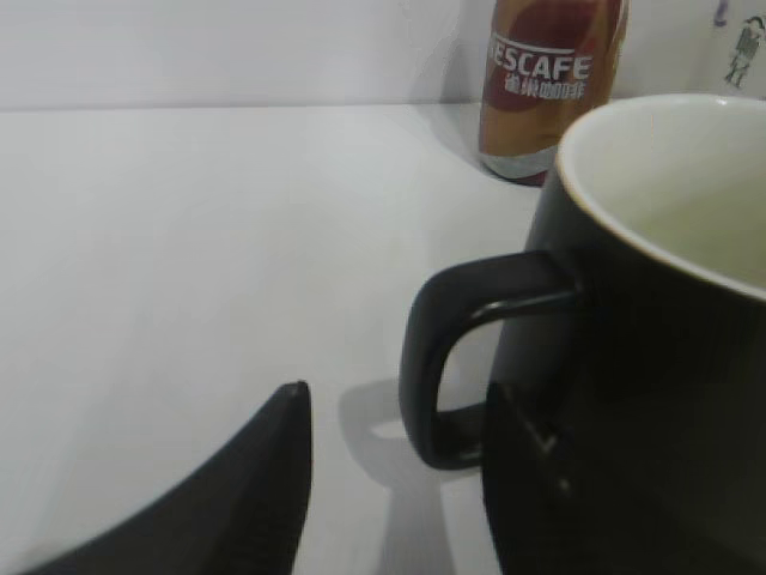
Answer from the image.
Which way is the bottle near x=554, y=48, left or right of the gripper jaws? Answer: Right.
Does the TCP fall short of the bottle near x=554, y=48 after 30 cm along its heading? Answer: No.
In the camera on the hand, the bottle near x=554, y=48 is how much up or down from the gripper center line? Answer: 6.9 cm up.
